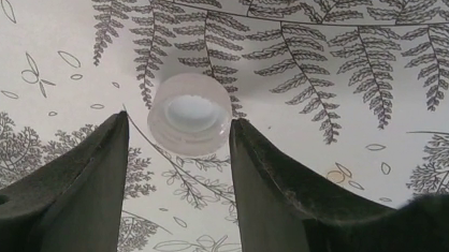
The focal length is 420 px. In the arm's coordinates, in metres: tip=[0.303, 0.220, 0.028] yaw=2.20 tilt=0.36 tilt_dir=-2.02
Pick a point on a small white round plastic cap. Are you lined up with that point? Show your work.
Small white round plastic cap: pixel (189, 117)
Where the gripper would land: (181, 113)
Offset right in the image: about 0.003 m
Offset up in the image: about -0.001 m
Image right, in the arm's axes = (cos(yaw), sin(yaw)) = (cos(2.20), sin(2.20)) = (-0.589, 0.808)
Image up, in the arm's axes = (-sin(yaw), cos(yaw)) = (-0.808, -0.589)
Move = offset right * image right + offset up * image up = 0.003 * (-0.589, 0.808) + (-0.001) * (-0.808, -0.589) = (-0.001, 0.003) m
New position = tip + move = (0.303, 0.220) + (-0.001, 0.003) = (0.302, 0.223) m
Length of the move = sqrt((-0.001)^2 + 0.003^2) = 0.003 m
Lined up (within 0.02 m)? 0.003 < 0.02, so yes
